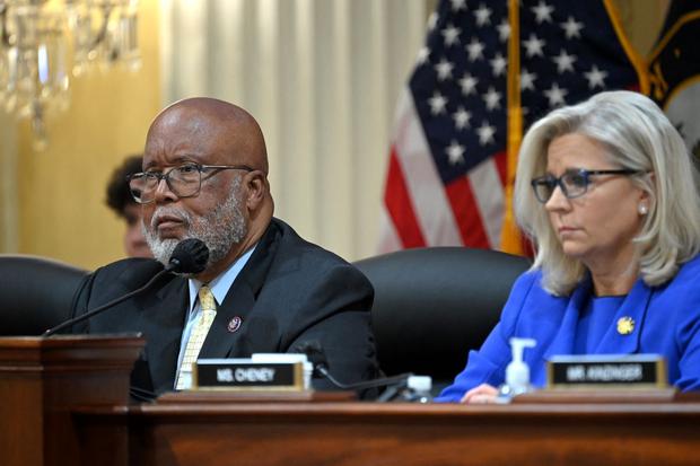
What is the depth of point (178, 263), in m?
6.230
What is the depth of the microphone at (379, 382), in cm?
509.8
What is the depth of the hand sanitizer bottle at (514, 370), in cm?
451.6
